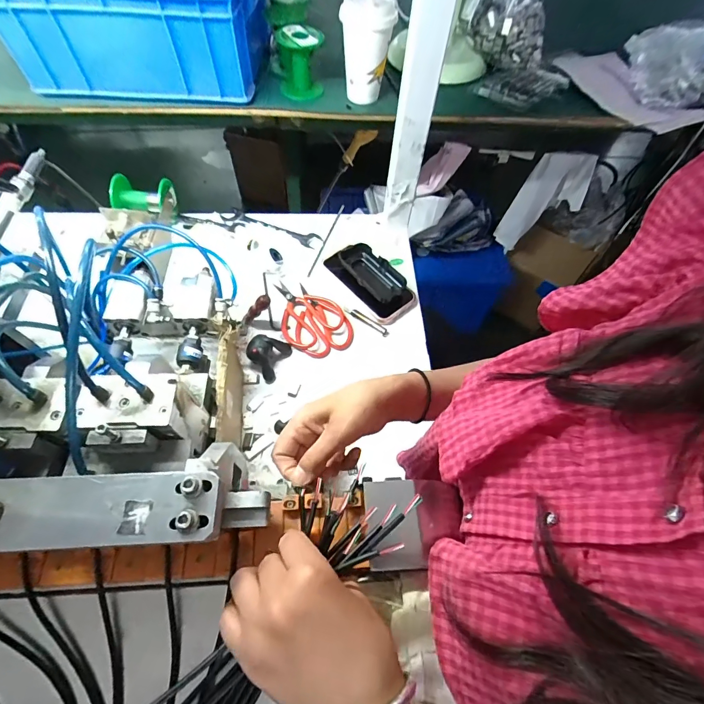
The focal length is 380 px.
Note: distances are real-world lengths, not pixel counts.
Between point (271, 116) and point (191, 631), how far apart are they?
639 mm

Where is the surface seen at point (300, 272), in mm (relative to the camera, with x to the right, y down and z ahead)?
(-80, -124, 585)

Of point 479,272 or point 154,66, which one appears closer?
point 154,66

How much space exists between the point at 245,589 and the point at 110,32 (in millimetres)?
660

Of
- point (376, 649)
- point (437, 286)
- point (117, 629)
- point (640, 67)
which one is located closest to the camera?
point (376, 649)

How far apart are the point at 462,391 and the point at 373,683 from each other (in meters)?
0.205

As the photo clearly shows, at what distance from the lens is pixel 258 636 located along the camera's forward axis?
20.3 centimetres

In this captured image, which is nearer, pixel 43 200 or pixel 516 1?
pixel 516 1

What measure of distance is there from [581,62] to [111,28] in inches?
29.17

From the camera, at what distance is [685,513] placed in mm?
168

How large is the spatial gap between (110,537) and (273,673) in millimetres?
119

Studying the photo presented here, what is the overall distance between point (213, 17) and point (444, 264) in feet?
2.590

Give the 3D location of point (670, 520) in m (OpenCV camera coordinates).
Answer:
(0.145, 0.077, 0.172)

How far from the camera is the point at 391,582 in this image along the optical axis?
0.937 feet

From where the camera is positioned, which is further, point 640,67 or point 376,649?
point 640,67

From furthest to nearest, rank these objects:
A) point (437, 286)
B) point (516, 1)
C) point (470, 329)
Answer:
point (470, 329) → point (437, 286) → point (516, 1)

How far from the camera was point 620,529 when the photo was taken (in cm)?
19.0

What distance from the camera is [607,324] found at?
257mm

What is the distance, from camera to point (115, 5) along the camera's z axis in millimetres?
459

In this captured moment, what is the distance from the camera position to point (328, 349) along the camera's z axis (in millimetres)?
525

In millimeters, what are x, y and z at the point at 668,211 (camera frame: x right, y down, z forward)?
(207, -92, 246)

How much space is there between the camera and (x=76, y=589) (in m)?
0.277

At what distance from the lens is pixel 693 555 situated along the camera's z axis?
0.539 ft
